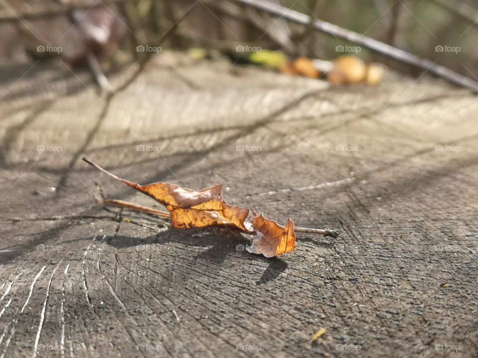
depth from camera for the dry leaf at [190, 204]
The depth is 30.8 centimetres.
